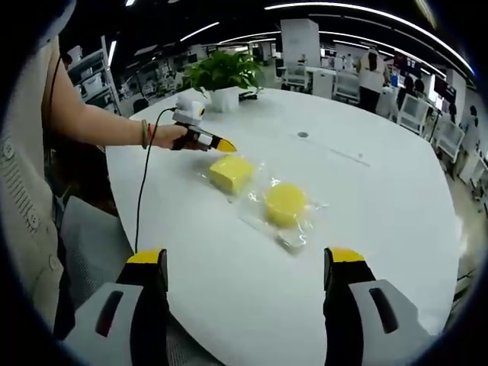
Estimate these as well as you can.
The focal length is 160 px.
> Imagine the robot picked up the potted plant and placed it at the round block at <285, 203>. Would it have moved the object closer to the camera or farther from the camera? Answer in JSON.
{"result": "closer"}
> Is a finger opening of 20 centimetres wide enough for the square block at <231, 171>? Answer in JSON.
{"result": true}
> Tell me the move, in the camera's own directions (left/right, up/down, forward/back), that brings the potted plant at <222, 76> to where the square block at <231, 171> is. [centimetres] Count left and down and forward as positive. Answer in JSON.
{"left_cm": -7.3, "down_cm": 45.1, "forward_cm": -25.5}
> in the photo, does the round block at <285, 203> have to go down or up to get to the potted plant? Answer in JSON.
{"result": "up"}
